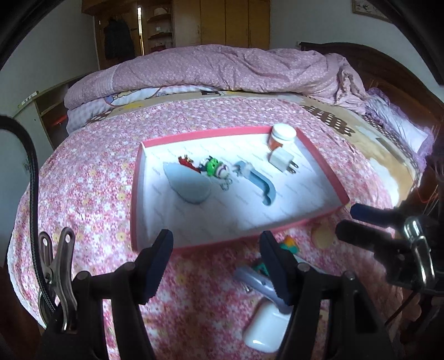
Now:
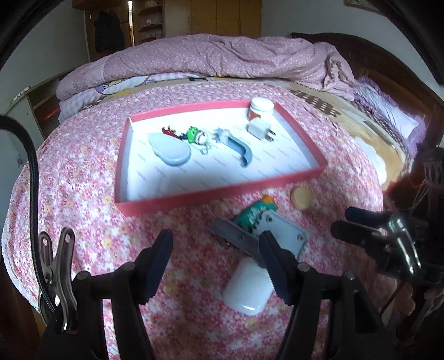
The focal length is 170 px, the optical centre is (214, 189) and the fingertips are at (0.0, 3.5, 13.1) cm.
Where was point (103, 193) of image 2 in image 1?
[116, 229]
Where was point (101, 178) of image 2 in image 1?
[114, 210]
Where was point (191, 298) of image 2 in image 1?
[213, 339]
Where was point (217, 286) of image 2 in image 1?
[238, 328]
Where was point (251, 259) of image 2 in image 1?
[272, 304]
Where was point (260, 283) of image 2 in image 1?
[279, 325]
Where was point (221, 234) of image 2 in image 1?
[243, 279]
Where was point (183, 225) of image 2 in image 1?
[204, 269]
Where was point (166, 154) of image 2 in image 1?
[184, 189]
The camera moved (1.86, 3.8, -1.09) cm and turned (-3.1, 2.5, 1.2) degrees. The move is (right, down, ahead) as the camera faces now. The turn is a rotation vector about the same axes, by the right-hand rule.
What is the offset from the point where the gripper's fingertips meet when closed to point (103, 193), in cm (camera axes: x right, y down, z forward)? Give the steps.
In image 1: (116, 229)
Lens distortion: too large to triangulate
Estimated depth ≈ 19.7 cm
Right of the camera ≈ -15.3 cm
Down from the camera ≈ 0.6 cm
From the fingertips = (right, down, depth) - fingertips = (-15.3, 0.6, 19.7) - (0.0, 3.5, 13.1) = (-15.3, -2.9, 6.6) cm
If I closed now, would that point be between the fingertips? no
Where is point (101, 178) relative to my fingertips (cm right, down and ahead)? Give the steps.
In image 1: (114, 210)
Lens distortion: too large to triangulate
Estimated depth ≈ 20.9 cm
Right of the camera ≈ -16.5 cm
Down from the camera ≈ -1.6 cm
From the fingertips = (right, down, depth) - fingertips = (-16.5, -1.6, 20.9) - (0.0, 3.5, 13.1) = (-16.5, -5.1, 7.8) cm
If I closed now, would that point be between the fingertips? no
